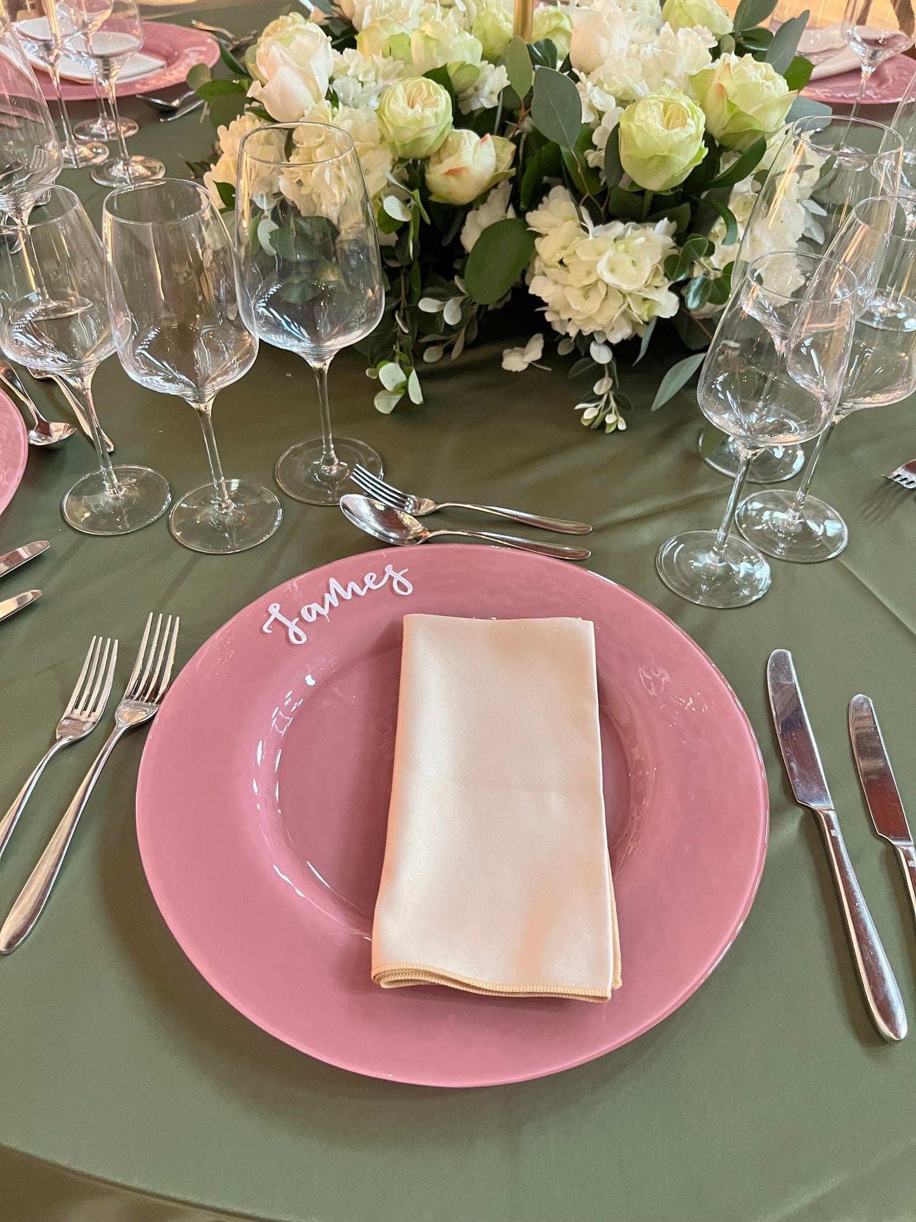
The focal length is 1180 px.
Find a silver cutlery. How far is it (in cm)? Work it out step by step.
Pixel: (416, 532)
Opposite edges: (341, 507), (587, 556)
Size in pixels = sqrt((587 - 341)^2 + (556 - 507)^2) = 251 px
Real size ≈ 16.4 cm
Depth = focal length * real size / size in pixels = 1180 * 16.4 / 251 = 77.1 cm
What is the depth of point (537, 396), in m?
0.891
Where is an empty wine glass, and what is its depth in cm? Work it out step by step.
Pixel: (309, 274)
Opposite edges: (295, 123), (328, 501)
Size in pixels = sqrt((328 - 295)^2 + (501 - 123)^2) = 379 px
Real size ≈ 23.1 cm
Depth = focal length * real size / size in pixels = 1180 * 23.1 / 379 = 71.9 cm
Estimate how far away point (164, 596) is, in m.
0.733
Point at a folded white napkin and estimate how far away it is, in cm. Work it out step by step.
Pixel: (497, 817)
Opposite edges: (494, 622), (501, 992)
Size in pixels = sqrt((501 - 494)^2 + (992 - 622)^2) = 370 px
Real size ≈ 18.6 cm
Depth = focal length * real size / size in pixels = 1180 * 18.6 / 370 = 59.3 cm
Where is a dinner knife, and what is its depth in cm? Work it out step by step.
Pixel: (833, 843)
Opposite edges: (771, 656), (896, 1037)
Size in pixels = sqrt((896 - 771)^2 + (1037 - 656)^2) = 401 px
Real size ≈ 20.9 cm
Depth = focal length * real size / size in pixels = 1180 * 20.9 / 401 = 61.5 cm
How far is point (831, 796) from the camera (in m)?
0.634
